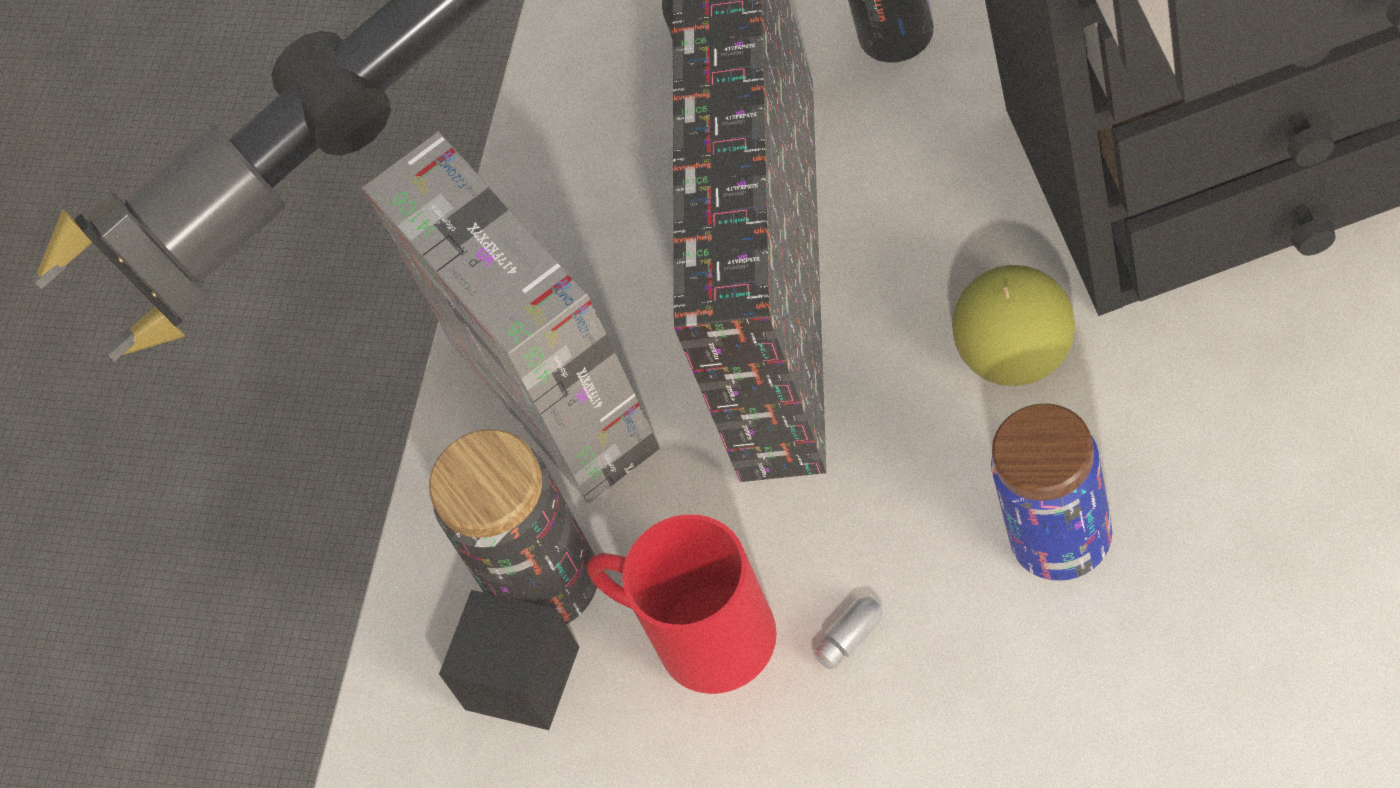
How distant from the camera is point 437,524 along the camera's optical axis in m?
1.814

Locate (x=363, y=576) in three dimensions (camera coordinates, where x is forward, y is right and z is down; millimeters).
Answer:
(2526, -308, 167)

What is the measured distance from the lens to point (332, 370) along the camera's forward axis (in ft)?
8.671

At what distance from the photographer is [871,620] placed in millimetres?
1698

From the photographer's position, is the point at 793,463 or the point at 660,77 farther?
the point at 660,77

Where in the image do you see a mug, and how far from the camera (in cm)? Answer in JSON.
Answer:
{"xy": [689, 590], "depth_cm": 174.4}

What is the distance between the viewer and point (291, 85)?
179.5 centimetres

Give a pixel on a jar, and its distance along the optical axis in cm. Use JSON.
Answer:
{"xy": [1051, 491], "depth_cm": 159.8}

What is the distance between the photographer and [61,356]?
8.915 feet

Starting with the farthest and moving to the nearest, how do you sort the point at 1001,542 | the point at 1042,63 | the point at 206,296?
the point at 206,296 > the point at 1001,542 > the point at 1042,63

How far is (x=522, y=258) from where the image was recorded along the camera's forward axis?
5.440ft

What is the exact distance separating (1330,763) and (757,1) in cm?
57.5

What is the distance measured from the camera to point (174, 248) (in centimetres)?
176.9

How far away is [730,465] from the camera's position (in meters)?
1.790

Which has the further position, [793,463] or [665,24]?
[665,24]

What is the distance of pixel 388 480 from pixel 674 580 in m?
0.891

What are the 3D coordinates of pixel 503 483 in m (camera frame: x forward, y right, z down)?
(1.641, -0.117, 0.053)

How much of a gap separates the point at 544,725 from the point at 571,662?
0.046 m

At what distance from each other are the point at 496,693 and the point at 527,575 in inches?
2.98
